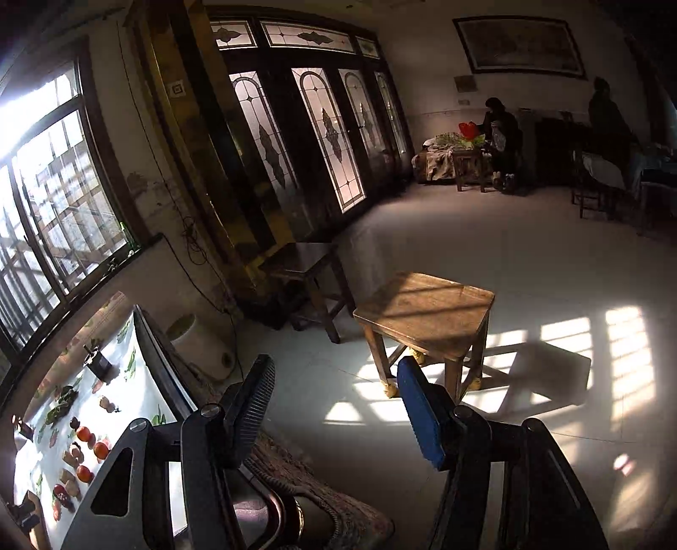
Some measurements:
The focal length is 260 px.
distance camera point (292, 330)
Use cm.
Point (292, 330) sits about 154.1 centimetres away.
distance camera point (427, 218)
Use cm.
Point (427, 218) sits about 227.4 centimetres away.
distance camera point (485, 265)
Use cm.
Point (485, 265) sits about 148.3 centimetres away.
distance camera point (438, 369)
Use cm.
Point (438, 369) sits about 101.5 centimetres away.
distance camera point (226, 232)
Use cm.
Point (226, 232) sits about 129.5 centimetres away.
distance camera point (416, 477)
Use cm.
Point (416, 477) sits about 69.0 centimetres away.
